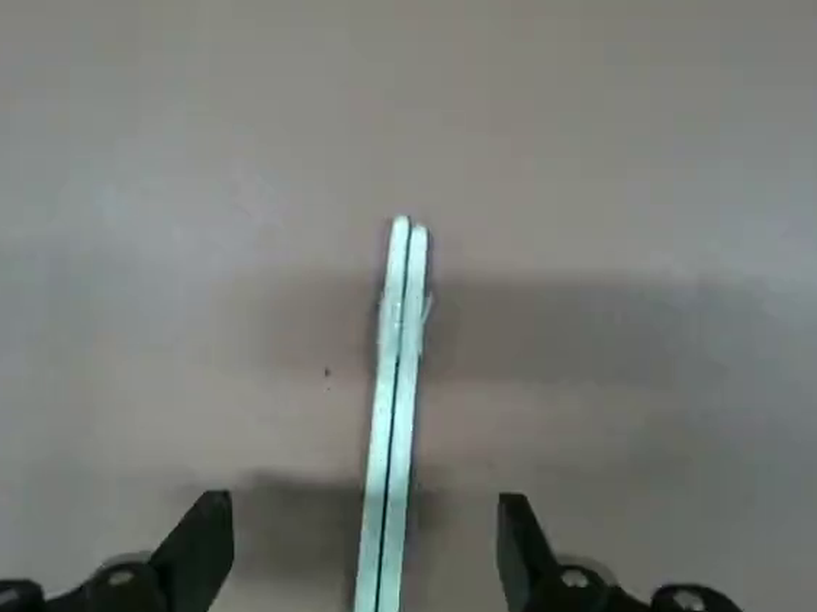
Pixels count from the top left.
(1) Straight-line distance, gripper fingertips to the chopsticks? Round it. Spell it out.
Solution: three centimetres
